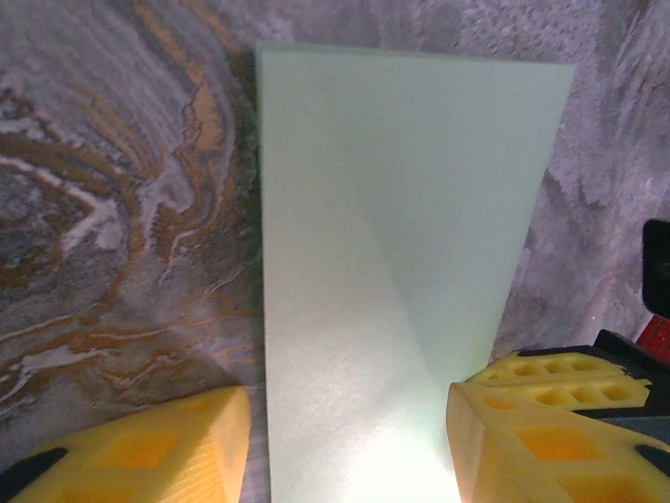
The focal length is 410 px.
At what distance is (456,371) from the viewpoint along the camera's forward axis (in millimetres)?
152

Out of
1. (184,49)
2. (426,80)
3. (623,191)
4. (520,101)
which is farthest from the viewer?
(623,191)

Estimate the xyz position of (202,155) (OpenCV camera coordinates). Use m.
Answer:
(-0.023, -0.016, 0.068)

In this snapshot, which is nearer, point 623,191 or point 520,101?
point 520,101

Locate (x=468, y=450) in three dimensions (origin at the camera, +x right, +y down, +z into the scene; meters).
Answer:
(0.025, 0.039, 0.079)

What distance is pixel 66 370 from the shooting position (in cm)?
6.7

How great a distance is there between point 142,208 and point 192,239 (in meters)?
0.010

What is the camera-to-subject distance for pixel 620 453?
6.1 cm

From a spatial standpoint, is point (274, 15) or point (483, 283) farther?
point (483, 283)

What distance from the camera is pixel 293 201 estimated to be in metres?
0.080

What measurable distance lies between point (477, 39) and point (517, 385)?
0.121 meters

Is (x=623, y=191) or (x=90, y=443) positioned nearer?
(x=90, y=443)

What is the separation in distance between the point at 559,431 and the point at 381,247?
51 mm

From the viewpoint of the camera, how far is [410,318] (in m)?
0.118

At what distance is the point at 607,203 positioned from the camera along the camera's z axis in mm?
186

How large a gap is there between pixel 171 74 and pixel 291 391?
0.075 meters

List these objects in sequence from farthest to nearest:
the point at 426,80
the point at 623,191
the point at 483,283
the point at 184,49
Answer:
the point at 623,191 > the point at 483,283 > the point at 426,80 > the point at 184,49

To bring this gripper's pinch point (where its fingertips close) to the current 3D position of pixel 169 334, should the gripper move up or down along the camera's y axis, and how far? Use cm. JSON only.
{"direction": "up", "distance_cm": 2.0}

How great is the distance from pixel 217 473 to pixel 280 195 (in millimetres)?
51

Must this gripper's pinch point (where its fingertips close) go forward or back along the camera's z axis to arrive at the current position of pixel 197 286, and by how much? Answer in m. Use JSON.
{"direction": "back", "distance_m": 0.017}

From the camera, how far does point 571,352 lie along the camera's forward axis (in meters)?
0.176

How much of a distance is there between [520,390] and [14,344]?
0.150m

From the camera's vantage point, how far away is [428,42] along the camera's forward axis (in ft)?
0.289

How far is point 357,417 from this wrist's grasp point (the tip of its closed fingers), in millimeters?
35

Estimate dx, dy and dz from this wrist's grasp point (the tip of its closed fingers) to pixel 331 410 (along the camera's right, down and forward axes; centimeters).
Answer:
(-0.4, 0.9, 2.1)

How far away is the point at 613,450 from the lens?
0.061m

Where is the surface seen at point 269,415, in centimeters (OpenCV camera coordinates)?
(-1.7, 4.0, 10.1)
